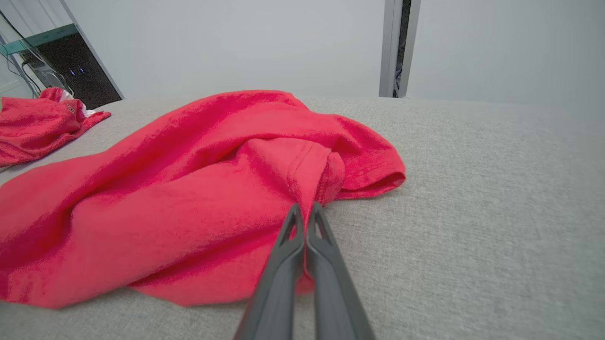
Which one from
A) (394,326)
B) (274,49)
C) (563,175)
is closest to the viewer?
(394,326)

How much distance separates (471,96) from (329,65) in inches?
13.07

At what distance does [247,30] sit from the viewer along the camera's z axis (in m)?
0.578

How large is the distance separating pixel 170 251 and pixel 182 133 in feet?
0.368

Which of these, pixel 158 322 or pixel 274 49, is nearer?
pixel 158 322

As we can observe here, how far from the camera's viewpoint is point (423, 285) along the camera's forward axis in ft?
0.411

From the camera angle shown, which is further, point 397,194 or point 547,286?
point 397,194

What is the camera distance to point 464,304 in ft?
0.381

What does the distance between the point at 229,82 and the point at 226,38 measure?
0.118 metres

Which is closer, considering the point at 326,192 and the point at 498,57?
the point at 326,192

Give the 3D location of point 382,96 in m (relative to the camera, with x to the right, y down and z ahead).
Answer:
(0.203, -0.233, 0.582)

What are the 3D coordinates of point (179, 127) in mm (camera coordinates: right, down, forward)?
(-104, -52, 199)

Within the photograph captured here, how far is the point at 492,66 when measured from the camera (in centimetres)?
46.3

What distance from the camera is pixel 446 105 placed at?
0.949 ft

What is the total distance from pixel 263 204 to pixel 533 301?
0.151 metres

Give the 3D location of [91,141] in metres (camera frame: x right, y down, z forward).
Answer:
(-0.304, -0.068, 0.329)

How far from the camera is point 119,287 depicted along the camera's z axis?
153 mm

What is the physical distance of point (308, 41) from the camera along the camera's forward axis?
1.798 feet

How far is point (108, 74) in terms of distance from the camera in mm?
841

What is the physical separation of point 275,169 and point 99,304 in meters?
0.145

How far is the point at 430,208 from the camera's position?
0.525ft

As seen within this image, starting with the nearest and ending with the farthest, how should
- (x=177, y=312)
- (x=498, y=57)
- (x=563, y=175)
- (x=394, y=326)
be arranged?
(x=394, y=326)
(x=177, y=312)
(x=563, y=175)
(x=498, y=57)

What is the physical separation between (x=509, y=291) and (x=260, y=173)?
156 millimetres
